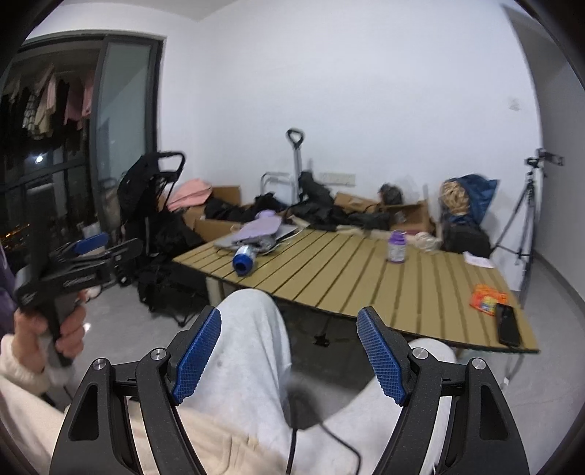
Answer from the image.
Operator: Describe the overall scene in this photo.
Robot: A wide-angle view shows a white-walled room with a slatted wooden table in the middle, holding a few small items and a clutter of bags, fabric and cardboard boxes along its far side. Dark gripper fingers with blue pads reach in from the bottom, and a person's hand is visible at the left near another dark device. A glass-fronted area with hanging clothes is on the left, and a tripod stands on the right.
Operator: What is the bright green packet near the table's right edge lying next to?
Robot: The packet there is orange rather than green, and it lies next to a dark, flat rectangular object.
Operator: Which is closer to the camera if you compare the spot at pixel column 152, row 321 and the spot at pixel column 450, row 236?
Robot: The spot at pixel column 450, row 236
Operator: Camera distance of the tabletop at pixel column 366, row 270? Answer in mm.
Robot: ~648mm
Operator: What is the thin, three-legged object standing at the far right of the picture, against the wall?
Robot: It is a black tripod.
